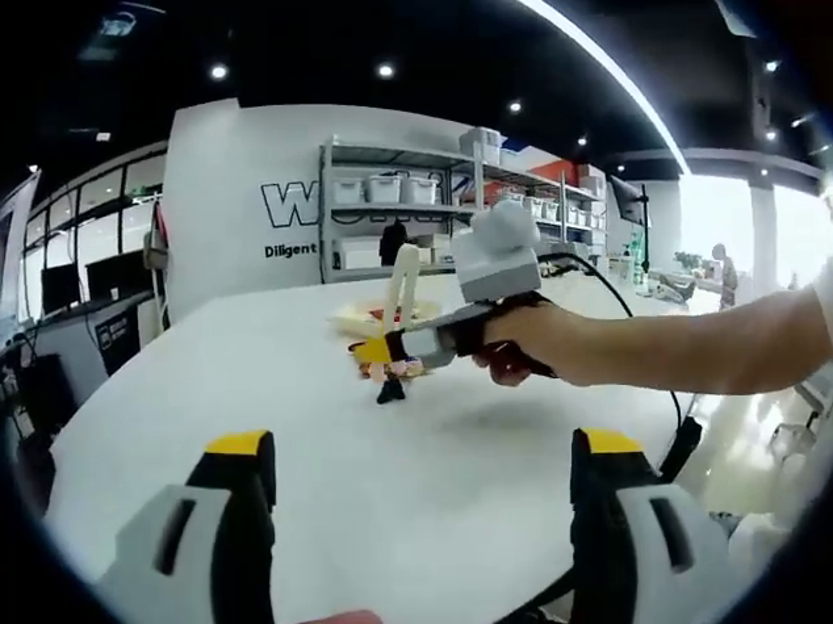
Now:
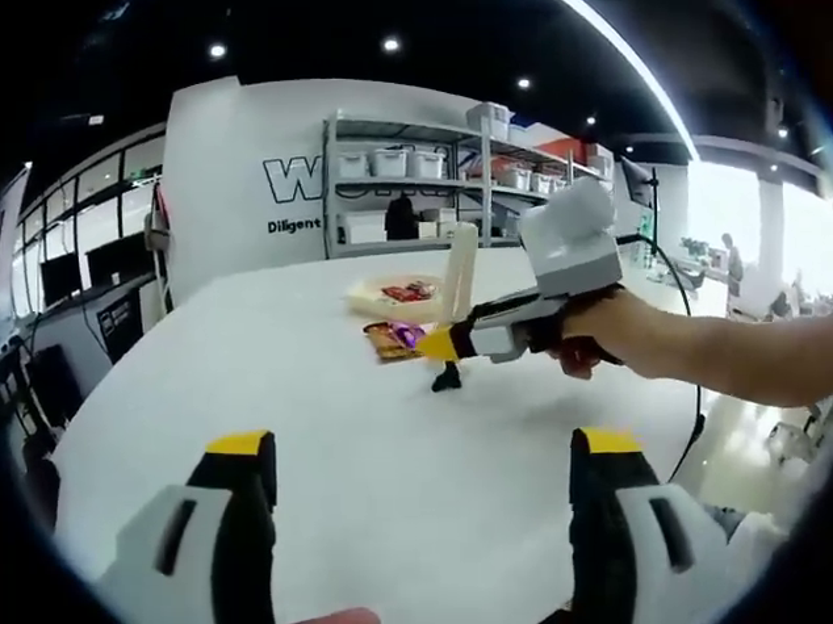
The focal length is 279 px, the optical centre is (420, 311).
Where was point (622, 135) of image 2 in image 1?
[614, 155]
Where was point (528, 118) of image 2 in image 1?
[520, 142]
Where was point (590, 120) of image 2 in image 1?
[581, 141]
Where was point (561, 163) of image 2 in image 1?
[554, 186]
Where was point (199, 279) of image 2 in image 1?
[195, 299]
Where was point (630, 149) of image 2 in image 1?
[621, 167]
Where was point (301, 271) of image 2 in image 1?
[295, 294]
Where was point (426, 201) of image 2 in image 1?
[420, 227]
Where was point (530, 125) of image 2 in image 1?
[522, 149]
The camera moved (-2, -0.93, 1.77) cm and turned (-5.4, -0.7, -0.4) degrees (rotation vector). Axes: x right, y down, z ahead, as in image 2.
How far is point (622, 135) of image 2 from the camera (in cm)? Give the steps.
In image 1: (614, 155)
Lens distortion: too large to triangulate
Estimated depth: about 315.8 cm
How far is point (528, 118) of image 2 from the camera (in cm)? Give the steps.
In image 1: (520, 142)
Lens distortion: too large to triangulate
Estimated depth: about 303.1 cm
